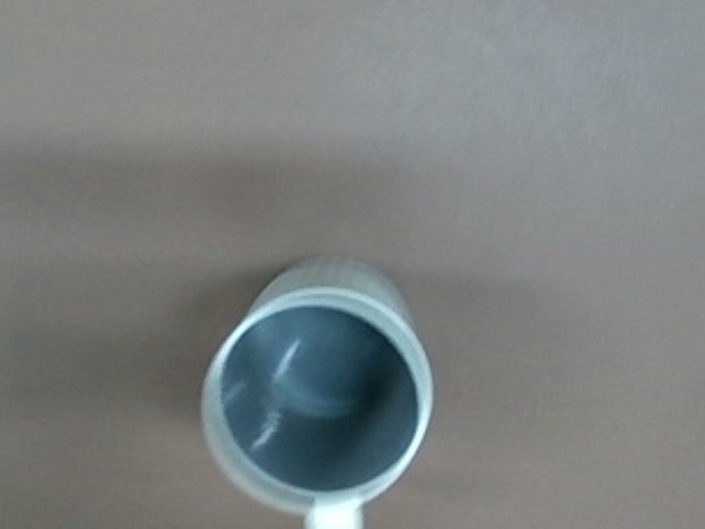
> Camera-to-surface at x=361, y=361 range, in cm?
41.4 centimeters.
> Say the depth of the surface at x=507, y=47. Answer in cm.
39.6 centimeters.
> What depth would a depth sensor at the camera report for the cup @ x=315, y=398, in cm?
41.8 centimeters.
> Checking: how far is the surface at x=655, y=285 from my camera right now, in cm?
41.3 centimeters.
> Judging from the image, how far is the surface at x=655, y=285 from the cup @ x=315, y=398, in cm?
16.6 centimeters.
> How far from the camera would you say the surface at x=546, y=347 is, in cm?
42.0 centimeters.
